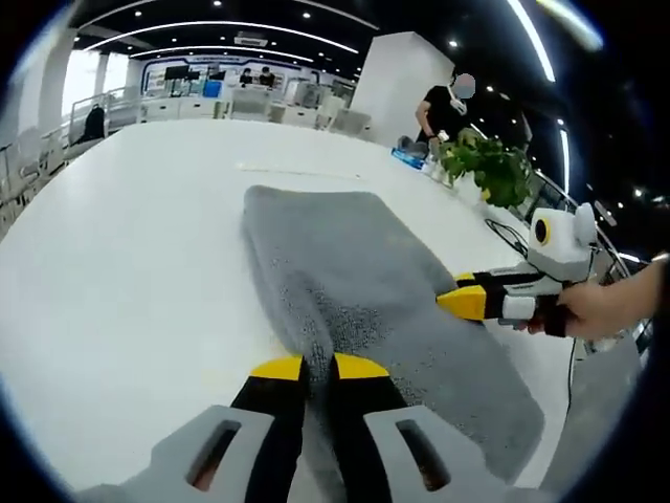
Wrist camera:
1. Quick one: depth of the point at (x=419, y=138)?
A. 2.39 m
B. 1.43 m
B. 1.43 m
2. The point at (x=463, y=96) nearer to the lens than the point at (x=414, y=252)?
A. Yes
B. No
B. No
3. Which is farther away in this picture, the point at (x=151, y=271) or the point at (x=447, y=238)?
A. the point at (x=151, y=271)
B. the point at (x=447, y=238)
B. the point at (x=447, y=238)
4. Given the point at (x=414, y=250) and the point at (x=297, y=381), return the one farther from the camera.
A. the point at (x=297, y=381)
B. the point at (x=414, y=250)
B. the point at (x=414, y=250)
5. Estimate the distance that separates the point at (x=151, y=271) and the point at (x=463, y=96).
A. 1.88 m
B. 1.23 m
A. 1.88 m
6. The point at (x=414, y=252) is how far from the point at (x=419, y=138)?
A. 1.63 m
B. 2.54 m
A. 1.63 m
7. If I drew a straight line from the point at (x=447, y=238) to the point at (x=297, y=381), how long would it be?
A. 0.21 m
B. 0.35 m
B. 0.35 m
